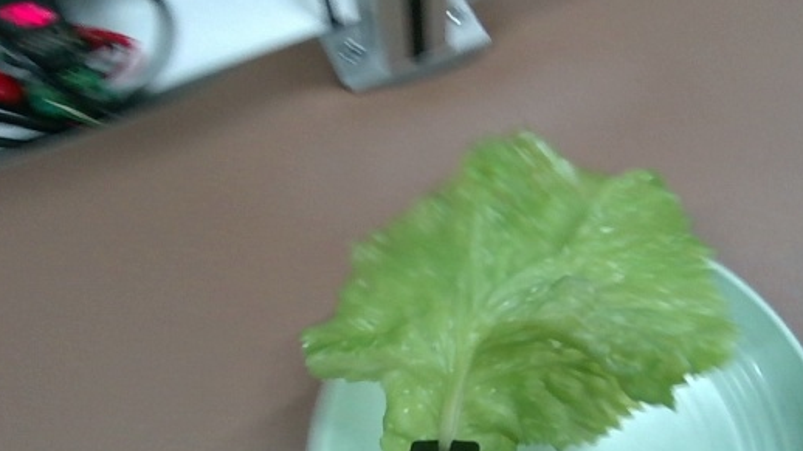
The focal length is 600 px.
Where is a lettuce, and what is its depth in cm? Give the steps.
Location: (540, 301)
Edge pixels: (385, 416), (677, 198)
Size in the image = √((677 - 385)² + (416 - 198)²) = 364 px
Actual size ≈ 11.5 cm
Depth = focal length · actual size / size in the image = 600 · 11.5 / 364 = 19.0 cm
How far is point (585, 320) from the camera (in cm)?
17.5
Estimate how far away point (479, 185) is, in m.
0.19
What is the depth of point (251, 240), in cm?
27.1
